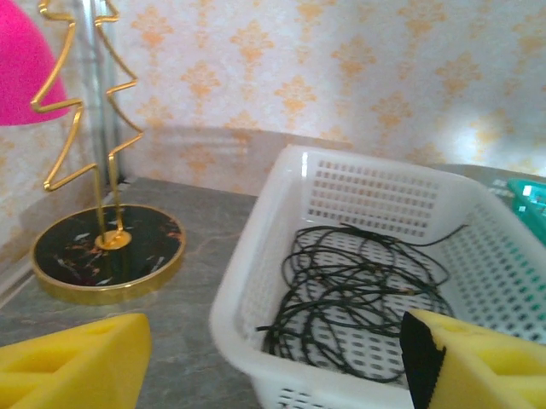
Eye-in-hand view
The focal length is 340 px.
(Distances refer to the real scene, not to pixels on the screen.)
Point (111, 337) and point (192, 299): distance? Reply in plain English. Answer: My estimate is 0.273 meters.
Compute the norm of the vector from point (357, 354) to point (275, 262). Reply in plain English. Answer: About 0.113 meters, straight-line.
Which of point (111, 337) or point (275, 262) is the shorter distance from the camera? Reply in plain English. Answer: Point (111, 337) is closer.
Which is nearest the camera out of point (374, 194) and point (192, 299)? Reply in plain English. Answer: Closer: point (192, 299)
